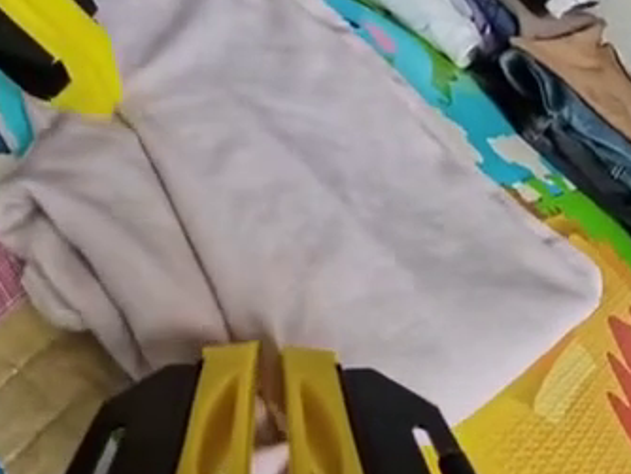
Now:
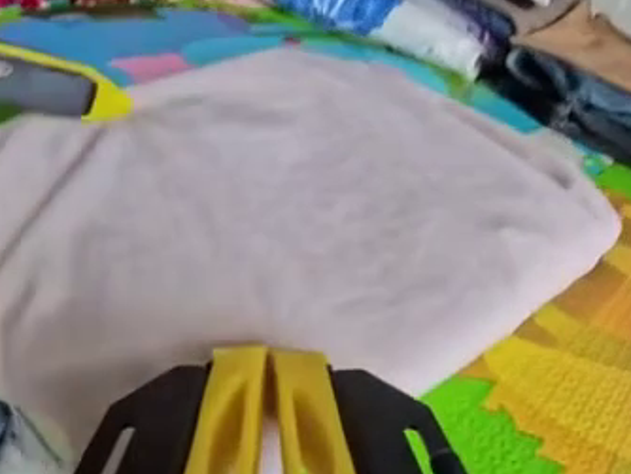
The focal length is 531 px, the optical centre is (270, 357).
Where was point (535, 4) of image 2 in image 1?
[547, 13]
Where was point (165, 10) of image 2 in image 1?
out of view
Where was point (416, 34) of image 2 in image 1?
[418, 7]
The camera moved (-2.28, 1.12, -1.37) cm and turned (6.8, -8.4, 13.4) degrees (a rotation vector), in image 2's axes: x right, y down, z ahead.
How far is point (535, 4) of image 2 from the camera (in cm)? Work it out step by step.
Match in image 1: (547, 13)
Lens distortion: too large to triangulate
Depth by eye ≈ 67.0 cm
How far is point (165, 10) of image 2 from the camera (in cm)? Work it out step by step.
Match in image 1: out of view, so can't triangulate
Depth by eye ≈ 77.4 cm
